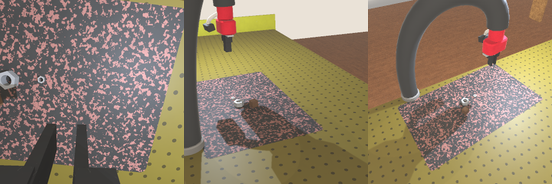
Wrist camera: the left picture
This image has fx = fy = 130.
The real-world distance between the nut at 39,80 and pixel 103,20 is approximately 6.6 inches.
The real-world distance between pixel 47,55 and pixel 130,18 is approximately 6.6 inches.
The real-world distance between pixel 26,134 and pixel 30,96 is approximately 3.5 inches.
